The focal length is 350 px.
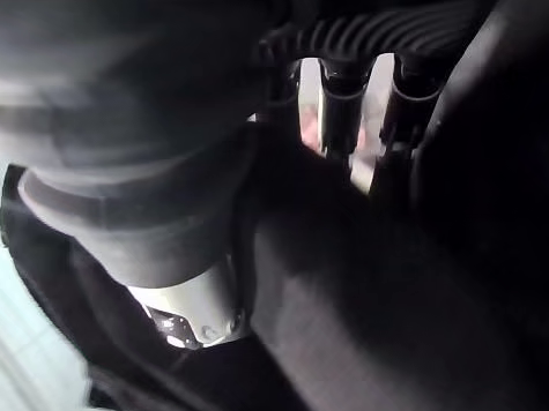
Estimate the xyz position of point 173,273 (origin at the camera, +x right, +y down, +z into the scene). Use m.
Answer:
(-0.021, 0.014, 0.072)

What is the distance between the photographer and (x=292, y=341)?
0.08m

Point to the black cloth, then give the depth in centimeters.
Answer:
(481, 283), 8.1 centimeters

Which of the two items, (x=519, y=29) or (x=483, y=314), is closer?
(x=483, y=314)

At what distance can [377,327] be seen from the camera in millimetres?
72

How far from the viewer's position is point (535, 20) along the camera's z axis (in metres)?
0.10

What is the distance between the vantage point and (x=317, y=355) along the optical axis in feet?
0.24

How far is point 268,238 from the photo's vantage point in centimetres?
7.9

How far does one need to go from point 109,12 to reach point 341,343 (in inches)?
2.62

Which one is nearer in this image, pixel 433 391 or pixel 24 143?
pixel 24 143

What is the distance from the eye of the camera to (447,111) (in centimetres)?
11.8

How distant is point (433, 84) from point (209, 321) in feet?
0.27

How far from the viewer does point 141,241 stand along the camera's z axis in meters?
0.06

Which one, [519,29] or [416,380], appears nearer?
[416,380]

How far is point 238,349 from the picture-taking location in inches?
4.33

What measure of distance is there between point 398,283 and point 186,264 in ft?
0.15

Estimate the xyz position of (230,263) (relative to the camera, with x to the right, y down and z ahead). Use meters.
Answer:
(-0.010, 0.013, 0.080)

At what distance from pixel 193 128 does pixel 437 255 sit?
0.07m
